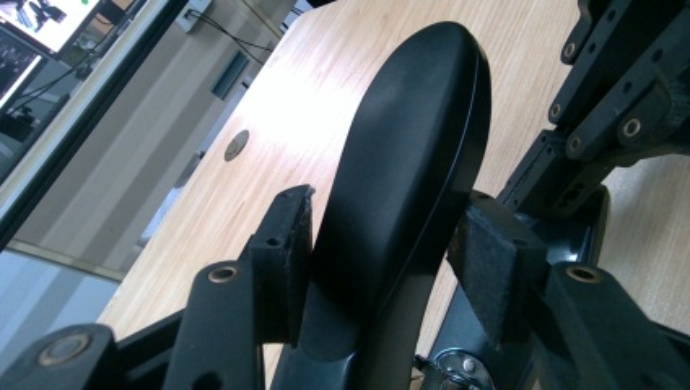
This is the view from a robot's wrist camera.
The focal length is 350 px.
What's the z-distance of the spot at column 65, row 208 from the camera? 1.180 m, roughly.
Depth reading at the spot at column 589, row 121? Maybe 0.115 m.
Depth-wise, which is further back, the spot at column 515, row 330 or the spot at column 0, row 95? The spot at column 0, row 95.
